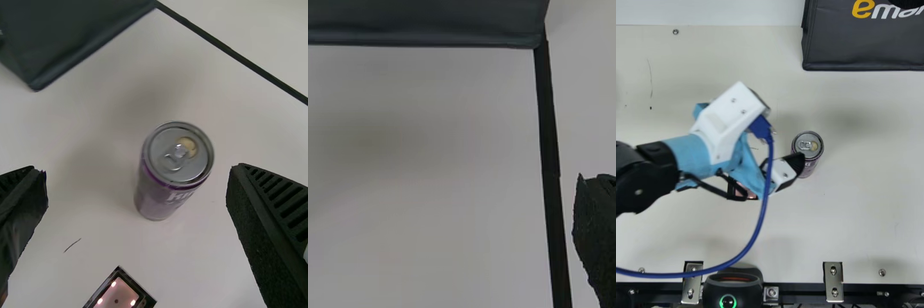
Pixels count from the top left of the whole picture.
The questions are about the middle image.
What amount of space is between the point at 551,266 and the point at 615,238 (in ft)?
1.17

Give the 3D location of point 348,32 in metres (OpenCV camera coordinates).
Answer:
(-0.133, -0.143, 0.528)

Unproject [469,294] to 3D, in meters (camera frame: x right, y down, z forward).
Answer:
(0.007, 0.132, 0.419)

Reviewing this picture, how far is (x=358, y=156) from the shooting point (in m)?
0.48

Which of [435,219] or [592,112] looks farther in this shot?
[592,112]

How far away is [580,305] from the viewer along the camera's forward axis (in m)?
0.42

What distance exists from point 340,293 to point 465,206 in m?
0.15

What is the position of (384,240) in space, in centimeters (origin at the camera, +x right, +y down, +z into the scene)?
(-7.6, 8.5, 43.8)

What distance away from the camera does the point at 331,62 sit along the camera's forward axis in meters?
0.53

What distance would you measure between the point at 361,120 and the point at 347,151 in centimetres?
4.0

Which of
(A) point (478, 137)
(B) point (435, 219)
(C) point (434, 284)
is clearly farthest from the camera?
(A) point (478, 137)

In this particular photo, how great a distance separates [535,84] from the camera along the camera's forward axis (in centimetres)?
52.3

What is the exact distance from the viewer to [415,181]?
0.47 m

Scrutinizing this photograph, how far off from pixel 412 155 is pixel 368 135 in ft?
0.18

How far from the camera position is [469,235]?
0.44 metres

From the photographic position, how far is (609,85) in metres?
0.53

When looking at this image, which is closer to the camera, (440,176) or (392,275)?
(392,275)

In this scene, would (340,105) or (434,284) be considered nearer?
(434,284)

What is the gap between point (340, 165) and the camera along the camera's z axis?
1.547 ft

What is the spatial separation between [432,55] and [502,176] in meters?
0.17

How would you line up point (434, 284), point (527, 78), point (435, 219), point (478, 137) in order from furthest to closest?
1. point (527, 78)
2. point (478, 137)
3. point (435, 219)
4. point (434, 284)

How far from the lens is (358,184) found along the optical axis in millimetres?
463

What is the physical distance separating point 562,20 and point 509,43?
0.273 ft
